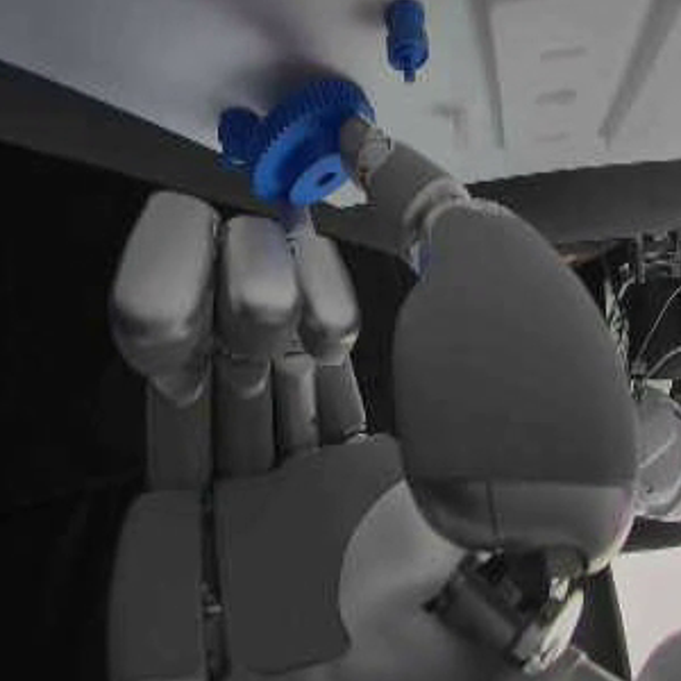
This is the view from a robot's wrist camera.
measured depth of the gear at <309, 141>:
5 inches
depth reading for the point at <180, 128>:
5 inches
